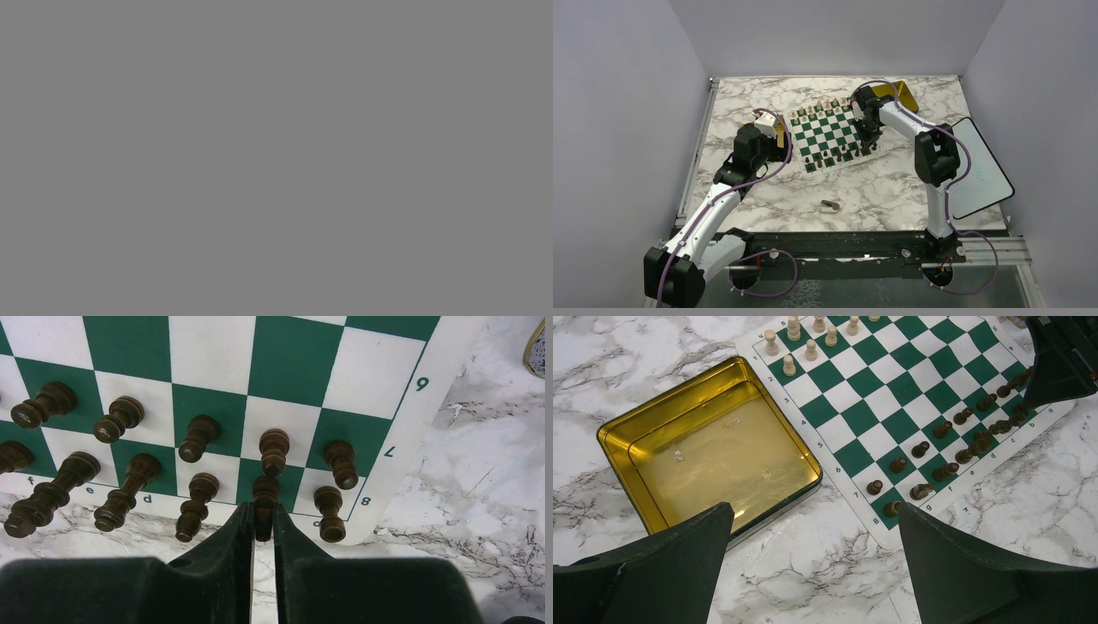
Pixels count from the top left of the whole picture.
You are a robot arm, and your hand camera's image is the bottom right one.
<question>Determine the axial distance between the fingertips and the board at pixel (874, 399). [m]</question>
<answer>0.219 m</answer>
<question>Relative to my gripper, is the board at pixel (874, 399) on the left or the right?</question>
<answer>right</answer>
